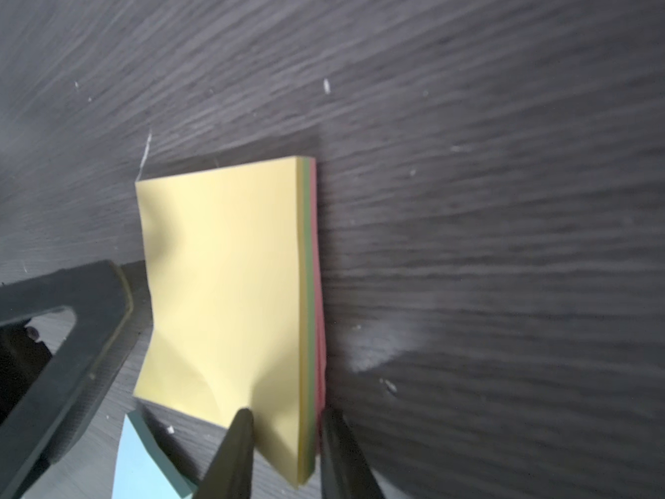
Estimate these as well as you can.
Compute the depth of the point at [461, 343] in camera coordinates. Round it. Approximately 8 centimeters.
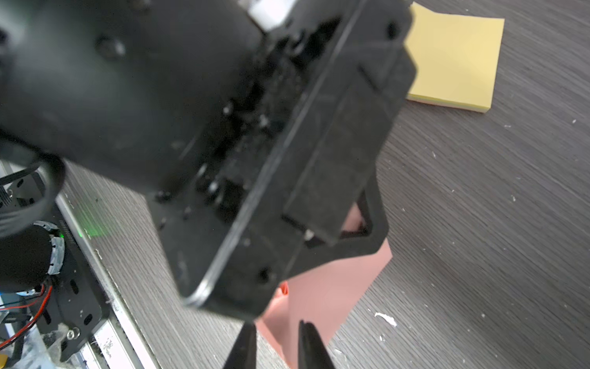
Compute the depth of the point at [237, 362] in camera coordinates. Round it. Approximately 7 centimeters.
